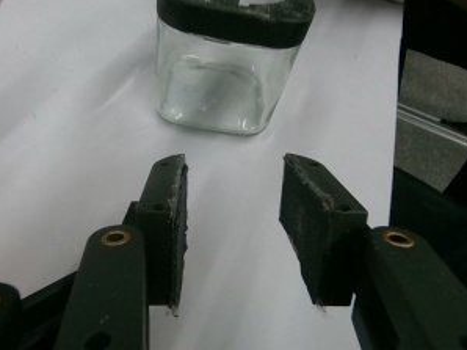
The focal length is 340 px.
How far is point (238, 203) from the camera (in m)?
0.185
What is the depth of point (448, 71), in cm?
152.7
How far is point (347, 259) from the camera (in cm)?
7.7
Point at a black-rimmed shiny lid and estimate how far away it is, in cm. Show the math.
Pixel: (268, 24)
Edges: (157, 10), (314, 10)
Size in pixels = 314 - 157 = 157 px
Actual size ≈ 7.0 cm
Distance = focal length * actual size / size in pixels = 340 * 7.0 / 157 = 15.2 cm
